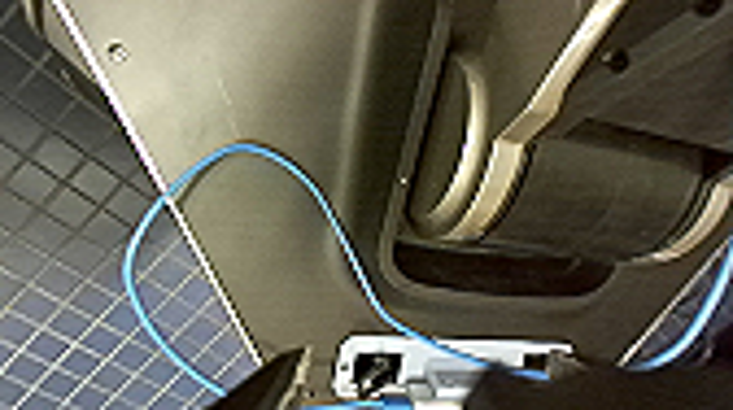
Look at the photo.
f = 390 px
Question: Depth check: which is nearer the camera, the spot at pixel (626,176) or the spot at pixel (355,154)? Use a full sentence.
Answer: Of the spot at pixel (626,176) and the spot at pixel (355,154), the one in front from the camera's view is the spot at pixel (626,176).

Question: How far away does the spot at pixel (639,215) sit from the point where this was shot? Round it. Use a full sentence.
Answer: The camera is separated from the spot at pixel (639,215) by 23 cm.

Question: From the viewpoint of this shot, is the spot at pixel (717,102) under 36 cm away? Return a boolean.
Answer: True

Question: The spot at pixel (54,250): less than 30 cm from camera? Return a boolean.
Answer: False

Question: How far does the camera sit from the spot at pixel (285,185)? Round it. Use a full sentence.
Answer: Seen from the camera, the spot at pixel (285,185) lies at a depth of 26 cm.

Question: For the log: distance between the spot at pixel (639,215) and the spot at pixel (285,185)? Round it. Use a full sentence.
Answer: The Euclidean distance from the spot at pixel (639,215) to the spot at pixel (285,185) measures 22 cm.

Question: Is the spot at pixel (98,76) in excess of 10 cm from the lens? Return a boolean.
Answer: True

